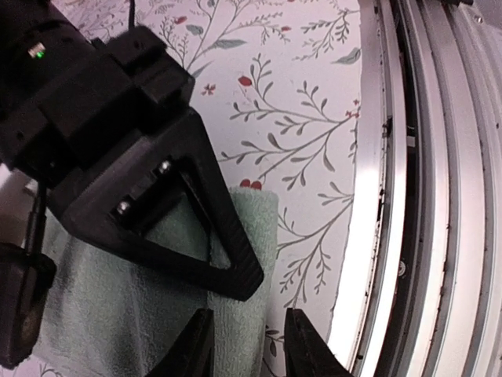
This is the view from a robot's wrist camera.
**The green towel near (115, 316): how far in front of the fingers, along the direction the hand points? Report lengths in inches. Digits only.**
0.6

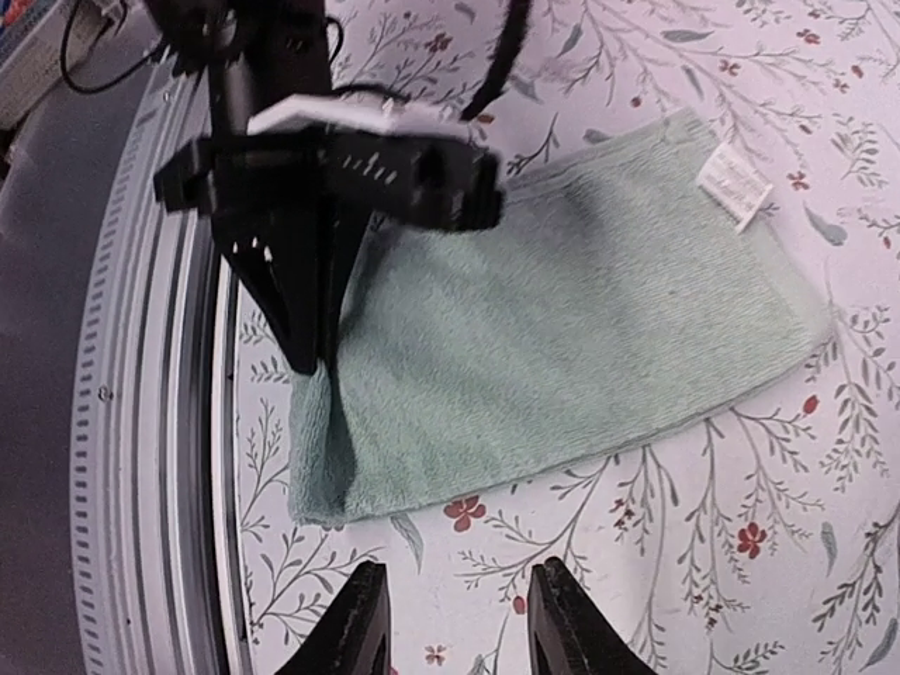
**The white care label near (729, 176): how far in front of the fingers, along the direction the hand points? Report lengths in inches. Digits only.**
5.2

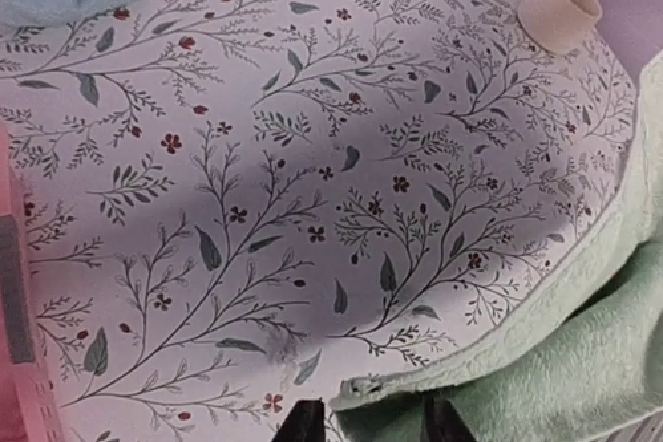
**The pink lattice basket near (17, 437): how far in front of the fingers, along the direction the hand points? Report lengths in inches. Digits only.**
1.9

